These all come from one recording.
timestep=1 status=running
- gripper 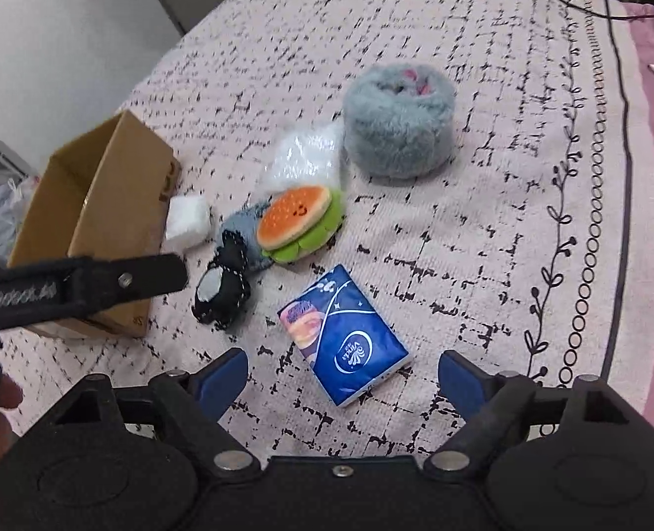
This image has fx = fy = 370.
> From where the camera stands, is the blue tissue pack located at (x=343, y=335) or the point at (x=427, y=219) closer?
the blue tissue pack located at (x=343, y=335)
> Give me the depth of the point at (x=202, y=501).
~0.046 m
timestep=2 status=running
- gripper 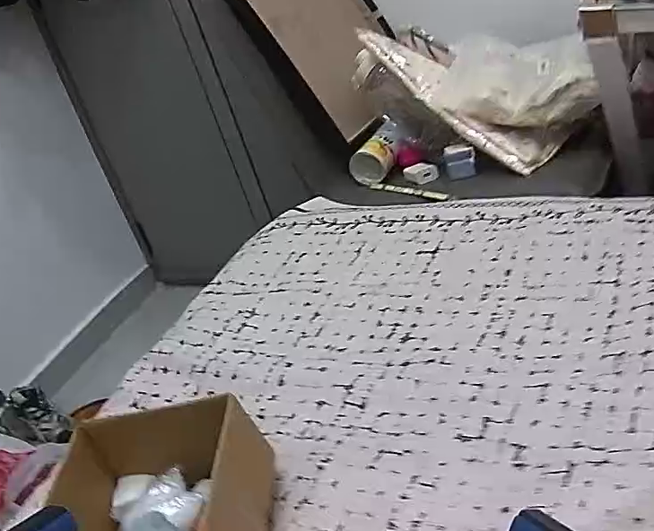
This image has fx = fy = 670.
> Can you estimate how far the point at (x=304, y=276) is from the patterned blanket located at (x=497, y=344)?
~0.287 m
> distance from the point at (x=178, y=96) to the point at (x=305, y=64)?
~0.646 m
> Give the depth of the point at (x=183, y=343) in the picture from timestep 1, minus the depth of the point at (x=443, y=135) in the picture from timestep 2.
-0.735 m
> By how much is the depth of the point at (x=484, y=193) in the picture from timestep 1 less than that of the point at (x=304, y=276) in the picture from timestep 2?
0.574 m
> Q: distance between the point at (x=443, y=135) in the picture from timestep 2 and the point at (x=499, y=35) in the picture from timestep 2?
~0.322 m
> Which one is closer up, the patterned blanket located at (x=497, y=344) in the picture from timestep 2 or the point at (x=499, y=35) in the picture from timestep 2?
the patterned blanket located at (x=497, y=344) in the picture from timestep 2
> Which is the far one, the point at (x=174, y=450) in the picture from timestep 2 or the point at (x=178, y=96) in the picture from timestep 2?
the point at (x=178, y=96) in the picture from timestep 2
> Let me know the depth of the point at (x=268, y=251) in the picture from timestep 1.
~0.234 m
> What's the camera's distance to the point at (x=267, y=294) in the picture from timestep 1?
~0.250 m
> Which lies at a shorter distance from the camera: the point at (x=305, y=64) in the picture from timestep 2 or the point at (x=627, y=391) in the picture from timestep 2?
the point at (x=627, y=391) in the picture from timestep 2
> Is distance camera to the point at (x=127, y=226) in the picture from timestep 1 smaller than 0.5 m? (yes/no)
yes
